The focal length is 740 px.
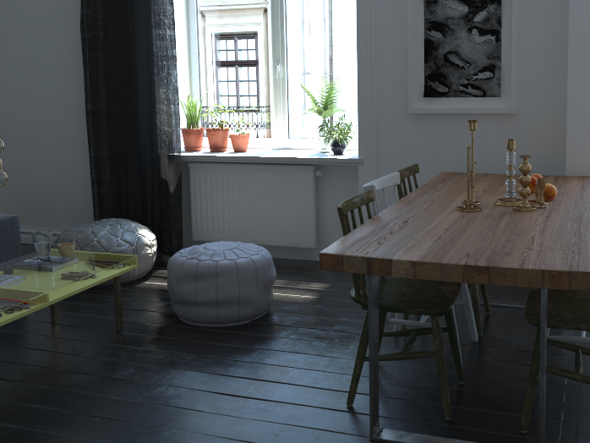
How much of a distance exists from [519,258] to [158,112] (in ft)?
11.6

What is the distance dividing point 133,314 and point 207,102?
2200 mm

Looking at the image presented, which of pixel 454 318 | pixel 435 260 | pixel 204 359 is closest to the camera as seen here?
pixel 435 260

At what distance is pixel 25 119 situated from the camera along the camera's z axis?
6.04m

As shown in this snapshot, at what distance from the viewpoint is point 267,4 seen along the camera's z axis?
5.58m

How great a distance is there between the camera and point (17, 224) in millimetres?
4853

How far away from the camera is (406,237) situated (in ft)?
9.28

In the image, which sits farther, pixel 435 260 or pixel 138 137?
pixel 138 137

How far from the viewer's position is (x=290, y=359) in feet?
11.8

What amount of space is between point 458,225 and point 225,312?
1.52 meters

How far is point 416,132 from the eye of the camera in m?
4.85

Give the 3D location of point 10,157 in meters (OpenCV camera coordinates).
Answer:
(-2.33, -0.53, 6.17)

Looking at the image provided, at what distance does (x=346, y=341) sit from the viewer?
3799 mm

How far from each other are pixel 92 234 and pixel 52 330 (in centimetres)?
91

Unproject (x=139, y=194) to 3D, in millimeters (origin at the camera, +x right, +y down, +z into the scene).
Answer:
(-1165, -209, 5615)

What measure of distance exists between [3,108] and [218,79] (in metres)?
1.79

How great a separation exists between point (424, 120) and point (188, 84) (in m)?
2.08

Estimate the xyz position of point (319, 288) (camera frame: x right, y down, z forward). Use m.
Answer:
(0.16, 0.42, 4.72)

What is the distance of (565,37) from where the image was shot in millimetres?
4385

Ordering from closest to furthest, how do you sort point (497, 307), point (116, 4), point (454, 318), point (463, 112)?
point (454, 318), point (497, 307), point (463, 112), point (116, 4)

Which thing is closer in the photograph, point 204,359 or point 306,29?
point 204,359

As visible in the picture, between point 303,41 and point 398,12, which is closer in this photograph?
point 398,12

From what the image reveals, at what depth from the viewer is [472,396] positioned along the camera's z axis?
3.12 metres
